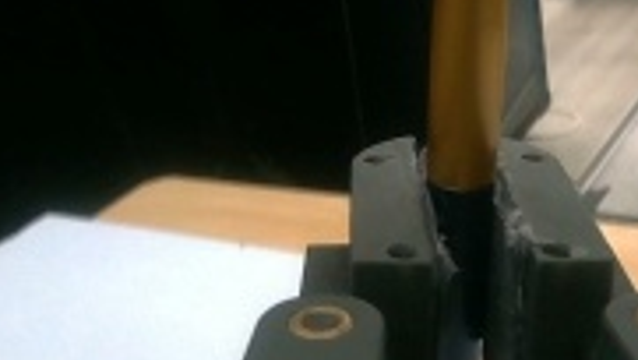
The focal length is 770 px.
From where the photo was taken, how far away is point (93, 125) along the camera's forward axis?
4.442ft

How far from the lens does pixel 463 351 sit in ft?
0.334

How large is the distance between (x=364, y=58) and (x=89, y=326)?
1.070 meters

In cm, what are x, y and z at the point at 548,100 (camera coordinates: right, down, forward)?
(65.7, -22.6, 215.8)

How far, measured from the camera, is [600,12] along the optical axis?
304.7 centimetres

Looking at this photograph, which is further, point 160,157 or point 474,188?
point 160,157

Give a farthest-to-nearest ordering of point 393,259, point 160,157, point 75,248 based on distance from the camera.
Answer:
point 160,157
point 75,248
point 393,259

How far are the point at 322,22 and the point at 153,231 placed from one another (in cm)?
92.5

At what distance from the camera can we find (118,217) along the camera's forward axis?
2.068ft

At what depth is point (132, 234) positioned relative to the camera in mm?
542

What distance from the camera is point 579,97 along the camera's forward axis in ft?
7.675

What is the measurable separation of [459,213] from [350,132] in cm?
138.8

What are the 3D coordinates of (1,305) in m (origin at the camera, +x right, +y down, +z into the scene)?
(-0.198, 0.079, 0.497)

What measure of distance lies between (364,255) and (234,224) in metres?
0.488

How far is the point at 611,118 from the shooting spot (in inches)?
84.61

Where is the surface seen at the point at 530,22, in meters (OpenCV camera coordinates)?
(0.563, -0.415, 2.017)

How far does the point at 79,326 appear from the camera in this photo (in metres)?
0.452

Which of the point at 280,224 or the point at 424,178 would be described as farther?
the point at 280,224

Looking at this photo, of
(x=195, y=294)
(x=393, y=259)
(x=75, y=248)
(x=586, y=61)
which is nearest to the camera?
(x=393, y=259)

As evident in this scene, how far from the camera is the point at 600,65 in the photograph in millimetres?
2522

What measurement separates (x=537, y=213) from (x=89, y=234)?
50.8 cm

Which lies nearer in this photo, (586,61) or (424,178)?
(424,178)
